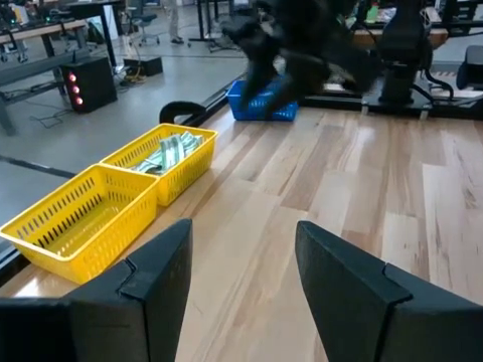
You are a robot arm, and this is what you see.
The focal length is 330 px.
In a straight line, how far is the yellow bin located at (73, 231) from the fingertips?
Options: 26.1 inches | 14.4 inches | 8.0 inches
14.4 inches
